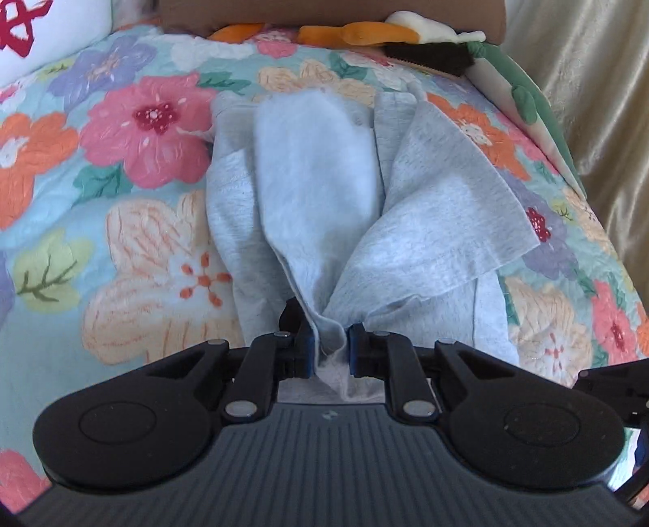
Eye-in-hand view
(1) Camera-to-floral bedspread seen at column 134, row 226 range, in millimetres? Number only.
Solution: 162
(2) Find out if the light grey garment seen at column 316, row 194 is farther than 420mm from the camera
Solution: no
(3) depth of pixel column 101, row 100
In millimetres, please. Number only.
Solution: 217
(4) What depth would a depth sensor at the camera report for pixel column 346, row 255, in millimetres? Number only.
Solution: 167
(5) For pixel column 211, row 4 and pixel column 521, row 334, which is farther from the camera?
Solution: pixel column 211, row 4
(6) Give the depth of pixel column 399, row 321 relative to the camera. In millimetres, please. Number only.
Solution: 153
